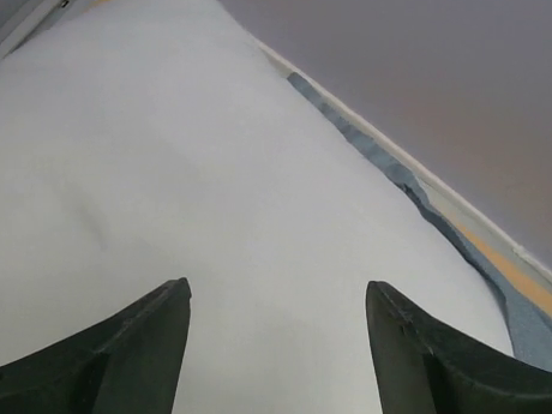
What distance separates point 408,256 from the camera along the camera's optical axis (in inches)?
10.98

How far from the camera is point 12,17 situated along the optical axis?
399mm

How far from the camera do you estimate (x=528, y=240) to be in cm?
59.0

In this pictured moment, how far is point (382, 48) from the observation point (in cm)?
45.2

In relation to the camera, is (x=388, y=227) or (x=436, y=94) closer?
(x=388, y=227)

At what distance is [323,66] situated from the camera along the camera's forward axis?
0.50 meters

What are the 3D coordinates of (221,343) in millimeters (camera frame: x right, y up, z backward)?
(-25, -64, -216)

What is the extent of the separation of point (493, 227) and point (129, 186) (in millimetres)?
509

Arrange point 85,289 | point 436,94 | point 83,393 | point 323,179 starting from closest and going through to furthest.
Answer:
point 83,393 → point 85,289 → point 323,179 → point 436,94

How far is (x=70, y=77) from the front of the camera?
241 mm

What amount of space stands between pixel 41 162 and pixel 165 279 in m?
0.07

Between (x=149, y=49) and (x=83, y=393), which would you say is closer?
(x=83, y=393)

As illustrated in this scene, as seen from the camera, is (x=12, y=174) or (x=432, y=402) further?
(x=12, y=174)

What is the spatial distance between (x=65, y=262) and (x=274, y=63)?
1.214ft

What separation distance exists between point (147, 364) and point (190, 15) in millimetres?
243

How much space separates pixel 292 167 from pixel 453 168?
339 millimetres

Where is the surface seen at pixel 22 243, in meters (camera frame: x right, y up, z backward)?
(-0.105, -0.015, -0.197)

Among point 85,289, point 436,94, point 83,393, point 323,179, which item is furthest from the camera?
point 436,94

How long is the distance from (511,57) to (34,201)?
1.258ft

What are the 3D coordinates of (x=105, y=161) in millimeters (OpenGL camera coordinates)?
(-79, 21, -223)

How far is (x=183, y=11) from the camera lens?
11.64 inches

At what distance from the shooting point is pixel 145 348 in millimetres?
108

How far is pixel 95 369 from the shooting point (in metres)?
0.08
